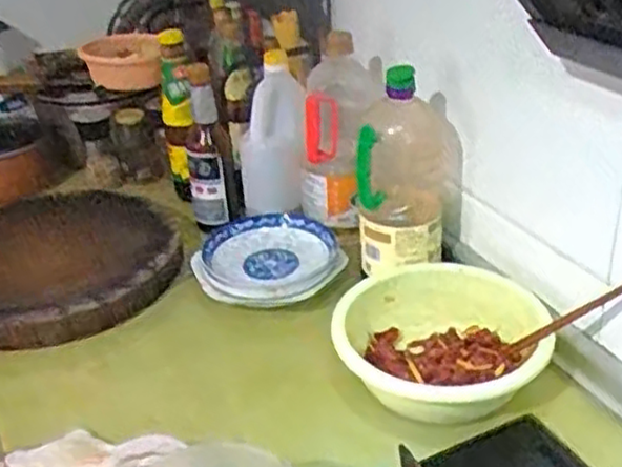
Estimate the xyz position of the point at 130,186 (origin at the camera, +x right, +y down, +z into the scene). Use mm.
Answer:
(-254, -66, 1107)

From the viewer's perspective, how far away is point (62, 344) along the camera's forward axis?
0.904m

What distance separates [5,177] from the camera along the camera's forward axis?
1.065 m

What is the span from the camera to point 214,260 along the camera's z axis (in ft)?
3.143

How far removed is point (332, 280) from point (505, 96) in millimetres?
294

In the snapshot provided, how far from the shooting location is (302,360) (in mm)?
848

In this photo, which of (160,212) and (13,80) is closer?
(13,80)

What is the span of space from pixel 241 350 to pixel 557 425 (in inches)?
13.37

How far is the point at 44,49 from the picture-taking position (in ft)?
3.055

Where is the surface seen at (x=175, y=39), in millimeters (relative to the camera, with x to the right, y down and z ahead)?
(-163, -235, 950)

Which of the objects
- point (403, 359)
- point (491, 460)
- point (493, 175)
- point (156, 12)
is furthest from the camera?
point (156, 12)

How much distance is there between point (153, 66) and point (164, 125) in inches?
3.04

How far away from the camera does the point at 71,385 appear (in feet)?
2.742

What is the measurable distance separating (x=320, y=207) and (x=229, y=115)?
0.182 m

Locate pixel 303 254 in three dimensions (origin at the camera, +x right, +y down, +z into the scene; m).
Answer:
(-0.010, 0.026, 1.009)

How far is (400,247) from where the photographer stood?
0.901 m

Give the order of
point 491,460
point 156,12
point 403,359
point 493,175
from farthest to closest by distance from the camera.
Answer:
point 156,12
point 493,175
point 403,359
point 491,460

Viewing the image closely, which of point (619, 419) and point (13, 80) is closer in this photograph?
point (619, 419)

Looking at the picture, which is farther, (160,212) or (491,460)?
(160,212)

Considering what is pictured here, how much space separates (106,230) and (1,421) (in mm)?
291

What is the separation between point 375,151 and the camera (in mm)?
860

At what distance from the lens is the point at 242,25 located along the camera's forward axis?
0.994 metres

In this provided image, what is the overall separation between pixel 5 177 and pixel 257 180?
340 millimetres
